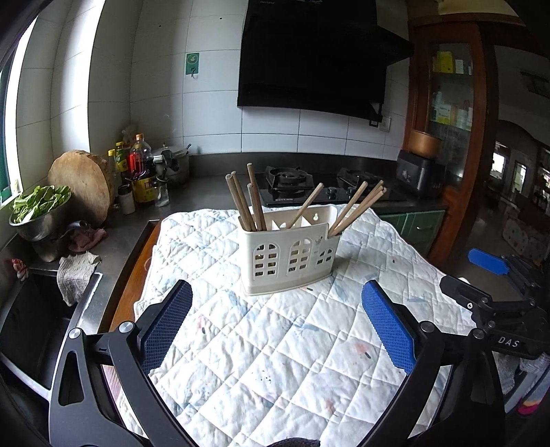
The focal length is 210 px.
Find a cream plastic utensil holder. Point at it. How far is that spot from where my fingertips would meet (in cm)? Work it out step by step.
Where the fingertips would meet: at (276, 277), depth ≈ 13.1 cm
Cream plastic utensil holder: at (279, 258), depth ≈ 36.4 cm
Forward = object depth - fingertip depth = 36.4 - 13.1 = 23.3 cm
Right of the fingertips ≈ 0.4 cm
Down from the fingertips ≈ 2.7 cm
Straight-line distance = √(forward² + right² + down²) = √(23.3² + 0.4² + 2.7²) = 23.5 cm
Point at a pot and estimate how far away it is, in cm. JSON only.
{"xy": [422, 145], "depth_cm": 95.0}
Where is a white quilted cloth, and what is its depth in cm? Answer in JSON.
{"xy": [264, 370], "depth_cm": 25.4}
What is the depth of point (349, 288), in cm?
41.2
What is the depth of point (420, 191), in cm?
101.1
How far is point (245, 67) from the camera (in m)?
0.85
